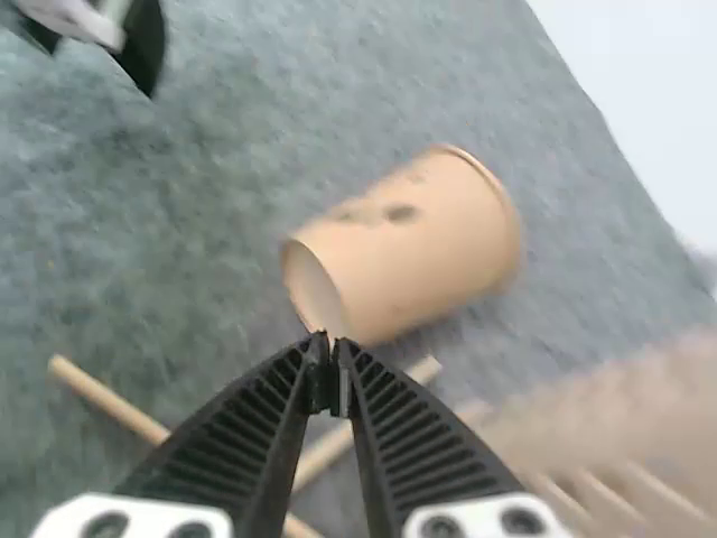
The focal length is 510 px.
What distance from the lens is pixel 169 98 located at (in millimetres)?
264

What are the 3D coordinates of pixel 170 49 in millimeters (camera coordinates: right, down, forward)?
(-99, -115, 277)

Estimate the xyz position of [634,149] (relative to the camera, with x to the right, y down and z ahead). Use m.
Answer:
(0.218, -0.088, 0.396)

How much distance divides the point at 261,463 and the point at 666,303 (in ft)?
1.175

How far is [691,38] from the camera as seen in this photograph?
34.5cm

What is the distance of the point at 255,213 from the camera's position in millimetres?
254

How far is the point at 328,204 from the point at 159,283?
0.098 meters

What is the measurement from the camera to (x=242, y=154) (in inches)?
10.49

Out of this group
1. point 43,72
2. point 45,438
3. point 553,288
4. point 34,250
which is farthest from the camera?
point 553,288

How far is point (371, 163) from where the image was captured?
301 mm

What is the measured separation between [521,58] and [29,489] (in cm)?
42.5

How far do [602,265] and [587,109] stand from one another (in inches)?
6.07

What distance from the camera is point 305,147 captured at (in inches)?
11.24

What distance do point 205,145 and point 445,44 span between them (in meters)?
0.217

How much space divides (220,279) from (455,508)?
175mm

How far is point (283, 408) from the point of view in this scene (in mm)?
102

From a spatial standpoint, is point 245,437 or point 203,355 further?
point 203,355

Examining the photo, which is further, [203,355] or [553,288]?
[553,288]

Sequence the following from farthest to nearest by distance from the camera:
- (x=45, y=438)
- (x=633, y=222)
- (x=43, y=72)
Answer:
(x=633, y=222) > (x=43, y=72) > (x=45, y=438)

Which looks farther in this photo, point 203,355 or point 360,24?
point 360,24

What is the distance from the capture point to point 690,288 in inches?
14.79

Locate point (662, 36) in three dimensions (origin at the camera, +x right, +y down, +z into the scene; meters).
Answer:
(0.218, -0.160, 0.359)

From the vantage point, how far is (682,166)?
0.371m
